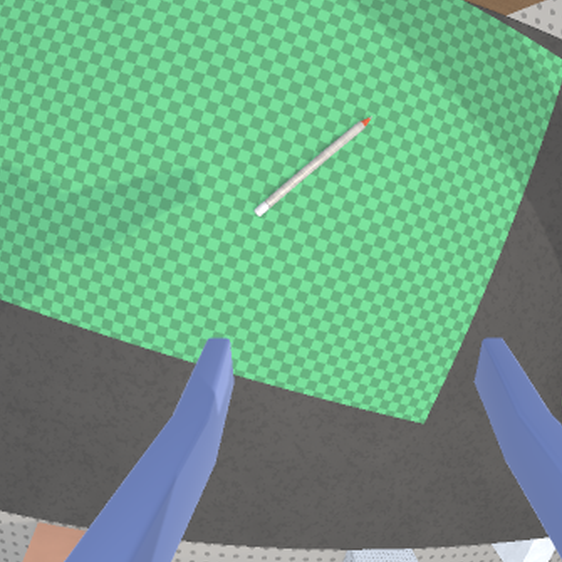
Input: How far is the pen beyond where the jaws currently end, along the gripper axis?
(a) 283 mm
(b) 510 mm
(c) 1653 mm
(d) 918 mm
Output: (a) 283 mm
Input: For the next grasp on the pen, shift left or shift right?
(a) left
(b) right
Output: (a) left
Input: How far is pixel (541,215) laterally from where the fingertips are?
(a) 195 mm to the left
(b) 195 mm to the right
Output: (b) 195 mm to the right
